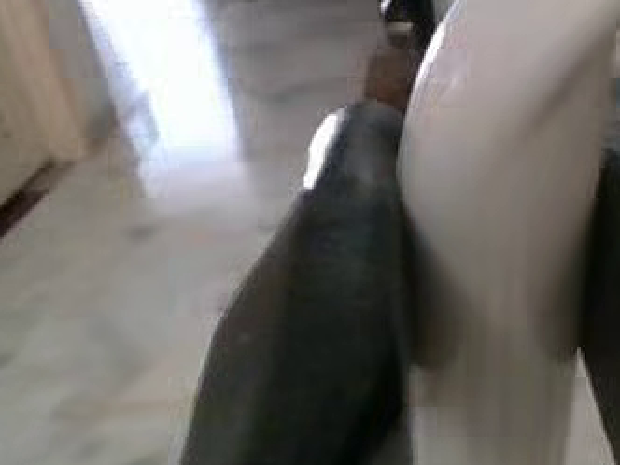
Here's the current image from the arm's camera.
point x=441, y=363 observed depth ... 83 mm
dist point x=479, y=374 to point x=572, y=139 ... 30 mm
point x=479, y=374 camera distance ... 83 mm
